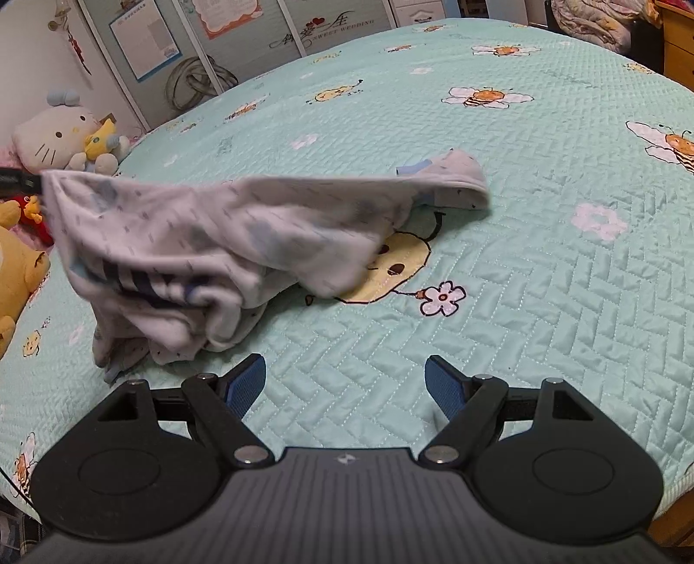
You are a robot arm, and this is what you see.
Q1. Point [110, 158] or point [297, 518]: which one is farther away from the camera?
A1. point [110, 158]

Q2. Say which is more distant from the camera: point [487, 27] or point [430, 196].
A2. point [487, 27]

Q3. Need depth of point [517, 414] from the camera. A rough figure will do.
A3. 0.08 m

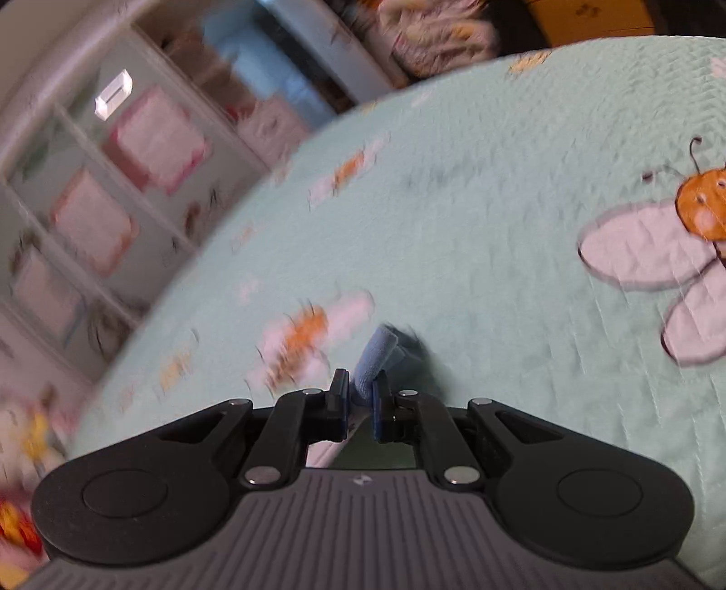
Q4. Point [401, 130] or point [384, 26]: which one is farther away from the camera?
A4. point [384, 26]

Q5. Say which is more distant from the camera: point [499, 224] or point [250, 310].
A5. point [250, 310]

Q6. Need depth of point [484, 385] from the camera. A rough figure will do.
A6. 0.16 m

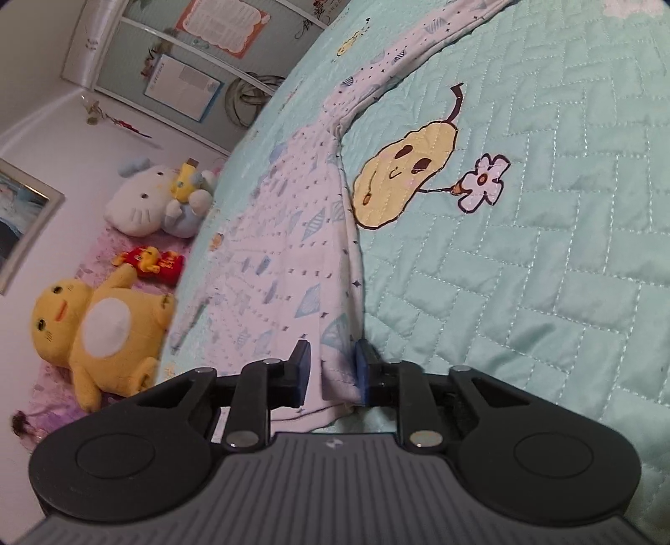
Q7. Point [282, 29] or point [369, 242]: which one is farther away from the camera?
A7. point [282, 29]

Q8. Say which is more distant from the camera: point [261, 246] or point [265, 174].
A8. point [265, 174]

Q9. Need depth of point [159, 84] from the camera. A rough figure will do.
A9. 1.92 m

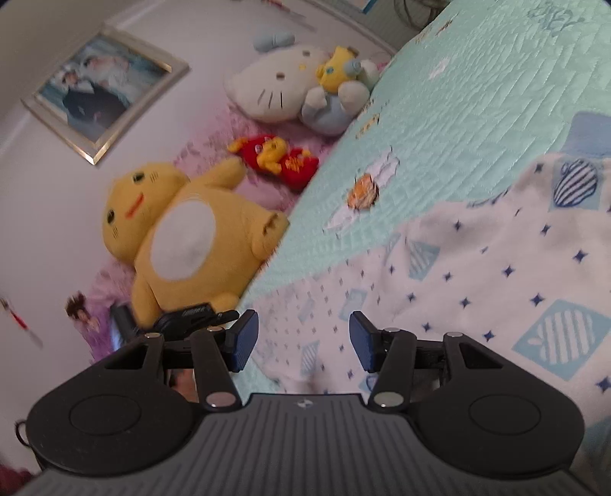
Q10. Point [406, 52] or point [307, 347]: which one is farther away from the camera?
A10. point [406, 52]

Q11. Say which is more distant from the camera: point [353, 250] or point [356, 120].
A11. point [356, 120]

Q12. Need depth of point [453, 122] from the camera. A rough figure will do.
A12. 0.21 m

